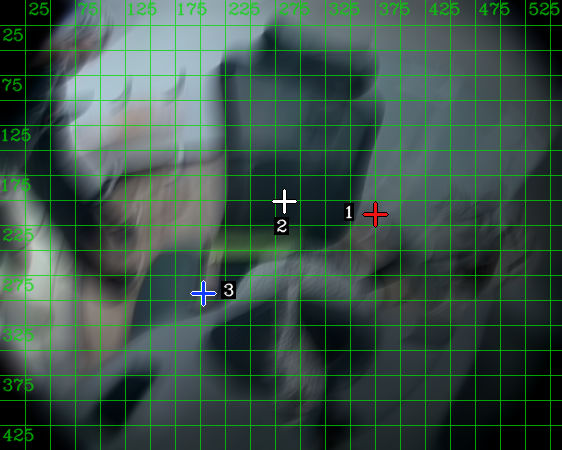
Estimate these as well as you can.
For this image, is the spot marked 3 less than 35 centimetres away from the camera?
No
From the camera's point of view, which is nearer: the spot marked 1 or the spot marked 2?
The spot marked 2
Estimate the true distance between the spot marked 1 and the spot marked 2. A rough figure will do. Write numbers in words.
One hundred eighty-four centimetres
